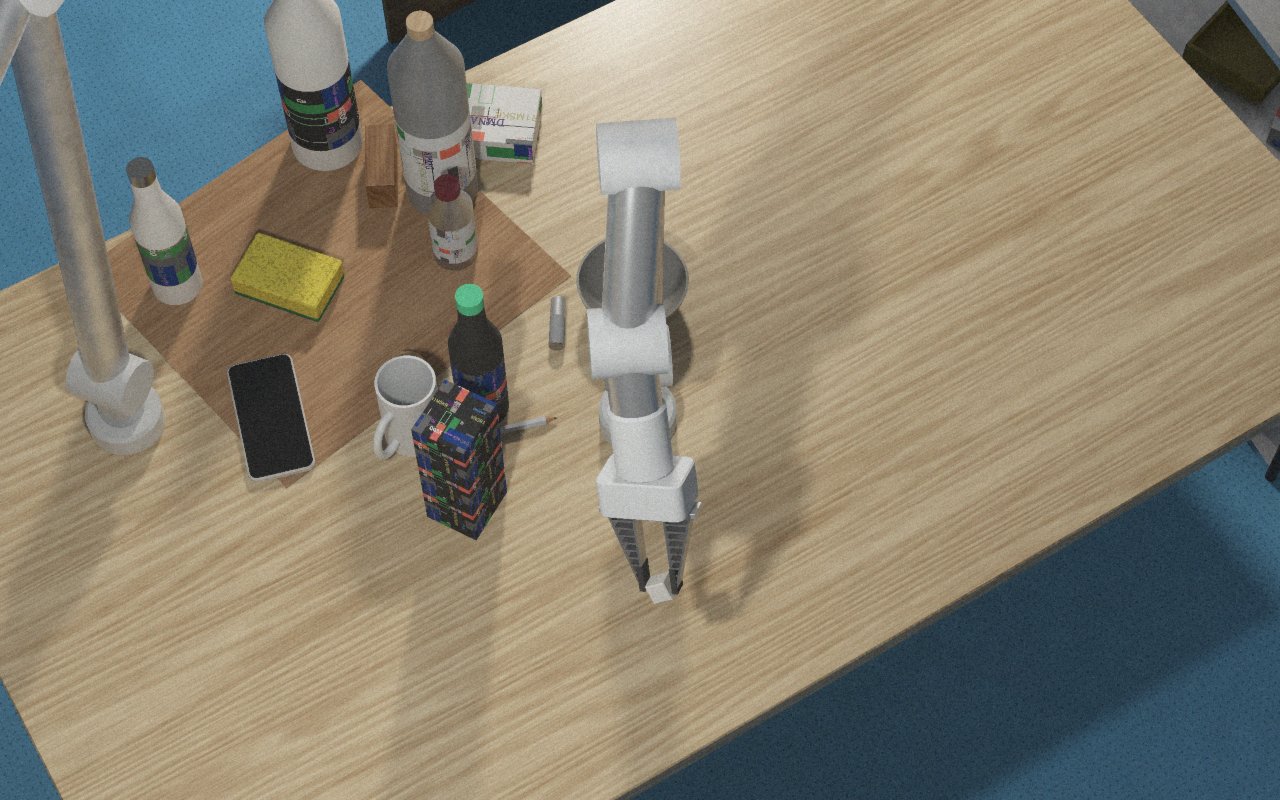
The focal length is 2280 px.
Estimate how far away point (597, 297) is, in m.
2.685
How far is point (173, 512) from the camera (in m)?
2.553
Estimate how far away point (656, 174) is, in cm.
207.3
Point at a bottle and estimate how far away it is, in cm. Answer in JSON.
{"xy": [162, 237], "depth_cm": 257.7}
